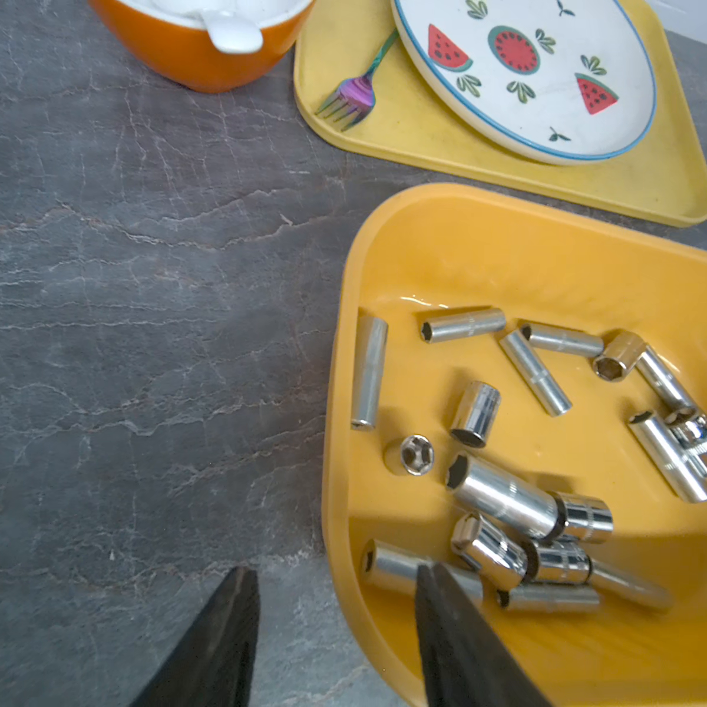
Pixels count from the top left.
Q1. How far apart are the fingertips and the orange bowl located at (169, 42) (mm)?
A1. ~201 millimetres.

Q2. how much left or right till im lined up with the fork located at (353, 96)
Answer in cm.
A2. Right 1.1 centimetres.

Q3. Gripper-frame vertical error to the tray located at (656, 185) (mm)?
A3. Up 64 millimetres.

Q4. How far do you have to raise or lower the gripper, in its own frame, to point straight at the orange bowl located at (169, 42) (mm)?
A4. Up 124 millimetres.

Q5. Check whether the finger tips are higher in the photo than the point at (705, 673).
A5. Yes.

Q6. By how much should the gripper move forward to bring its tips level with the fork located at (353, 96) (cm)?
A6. ~20.7 centimetres.

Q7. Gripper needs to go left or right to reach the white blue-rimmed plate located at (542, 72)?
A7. Right.

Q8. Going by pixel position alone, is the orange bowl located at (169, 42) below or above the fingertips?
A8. Above.

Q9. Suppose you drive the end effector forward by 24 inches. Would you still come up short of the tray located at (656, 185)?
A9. No.

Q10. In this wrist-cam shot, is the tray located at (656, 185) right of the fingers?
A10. Yes.

